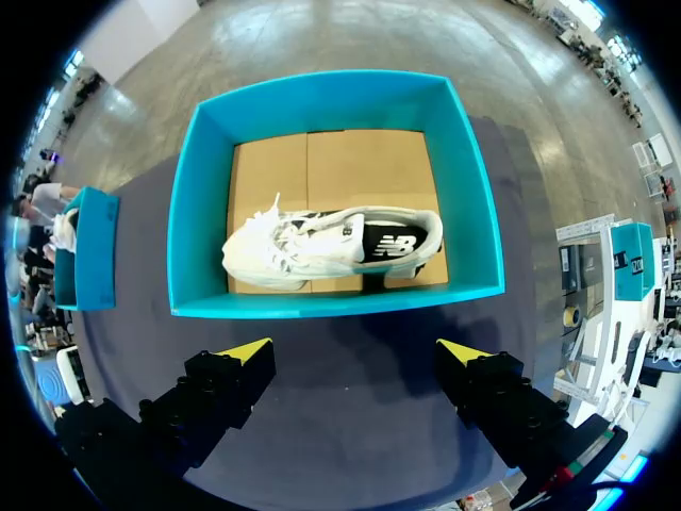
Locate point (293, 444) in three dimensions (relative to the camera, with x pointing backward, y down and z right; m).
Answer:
(-0.307, 0.345, -0.118)

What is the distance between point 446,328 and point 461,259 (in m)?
0.121

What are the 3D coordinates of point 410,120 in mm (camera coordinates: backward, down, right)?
(-319, -239, 93)

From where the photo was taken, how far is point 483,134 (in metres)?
0.360

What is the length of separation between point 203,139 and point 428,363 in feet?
1.631

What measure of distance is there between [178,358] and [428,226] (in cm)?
49.8

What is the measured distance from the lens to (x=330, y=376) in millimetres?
320

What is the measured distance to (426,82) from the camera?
226mm

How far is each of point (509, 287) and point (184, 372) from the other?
64.7 cm

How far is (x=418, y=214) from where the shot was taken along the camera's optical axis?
23.9cm

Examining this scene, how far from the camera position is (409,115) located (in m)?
0.305

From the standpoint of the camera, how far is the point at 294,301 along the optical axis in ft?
0.792

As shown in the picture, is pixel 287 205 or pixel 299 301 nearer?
pixel 299 301

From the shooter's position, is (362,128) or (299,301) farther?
(362,128)

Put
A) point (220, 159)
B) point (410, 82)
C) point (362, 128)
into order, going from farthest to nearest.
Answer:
point (362, 128) → point (220, 159) → point (410, 82)

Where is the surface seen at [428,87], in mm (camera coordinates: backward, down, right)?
(-236, -248, 104)

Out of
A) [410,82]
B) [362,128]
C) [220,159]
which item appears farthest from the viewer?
[362,128]

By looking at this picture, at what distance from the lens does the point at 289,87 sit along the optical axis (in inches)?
8.97

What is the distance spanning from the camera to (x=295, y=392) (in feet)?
1.037

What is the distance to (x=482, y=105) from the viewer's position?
36.9cm

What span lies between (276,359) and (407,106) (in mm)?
450

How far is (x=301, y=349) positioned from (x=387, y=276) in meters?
0.174

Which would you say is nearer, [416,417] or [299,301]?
[299,301]
